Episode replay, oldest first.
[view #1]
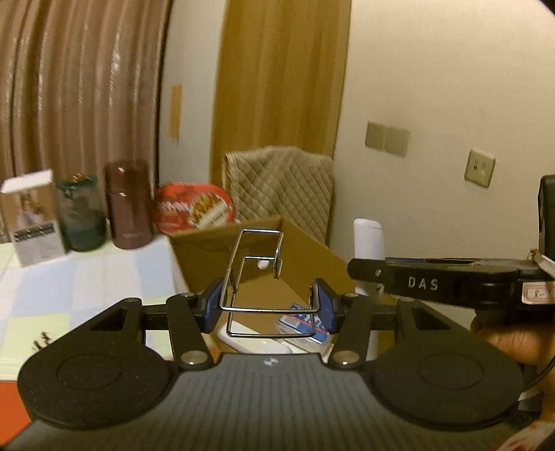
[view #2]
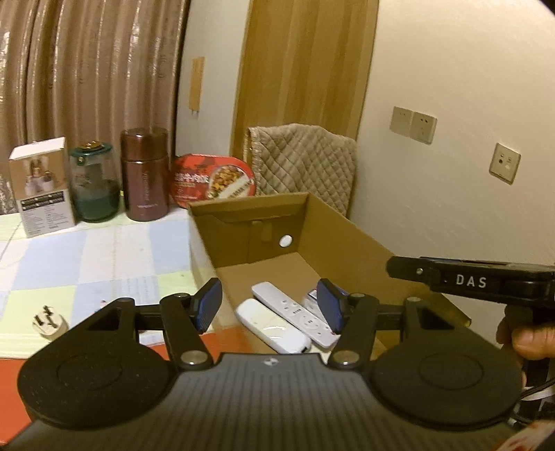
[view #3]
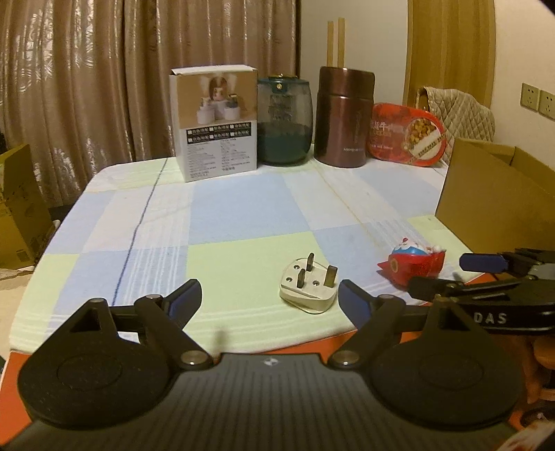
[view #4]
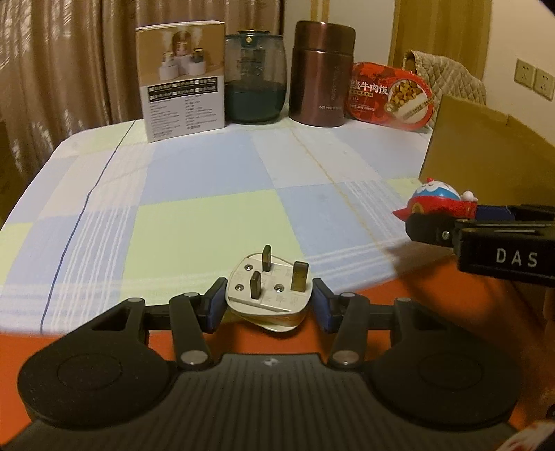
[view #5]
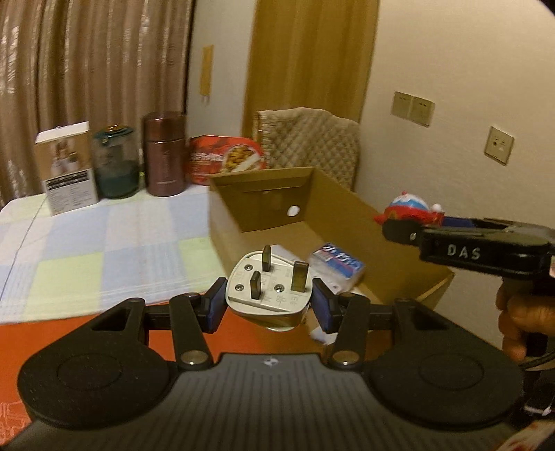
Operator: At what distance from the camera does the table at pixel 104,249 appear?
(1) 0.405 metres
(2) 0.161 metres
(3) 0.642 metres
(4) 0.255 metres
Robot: (1)
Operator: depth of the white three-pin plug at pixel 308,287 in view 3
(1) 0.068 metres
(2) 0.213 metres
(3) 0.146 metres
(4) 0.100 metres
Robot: (2)
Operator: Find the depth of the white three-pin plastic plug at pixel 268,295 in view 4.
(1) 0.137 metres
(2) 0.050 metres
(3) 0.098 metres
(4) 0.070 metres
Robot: (1)
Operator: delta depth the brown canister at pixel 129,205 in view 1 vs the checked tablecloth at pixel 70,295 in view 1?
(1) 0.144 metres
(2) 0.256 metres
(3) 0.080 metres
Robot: (1)
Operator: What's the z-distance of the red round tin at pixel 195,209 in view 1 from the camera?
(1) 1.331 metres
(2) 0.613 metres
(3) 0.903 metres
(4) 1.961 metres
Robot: (2)
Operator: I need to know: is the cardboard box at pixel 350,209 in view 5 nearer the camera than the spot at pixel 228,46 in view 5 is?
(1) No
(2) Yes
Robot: (2)
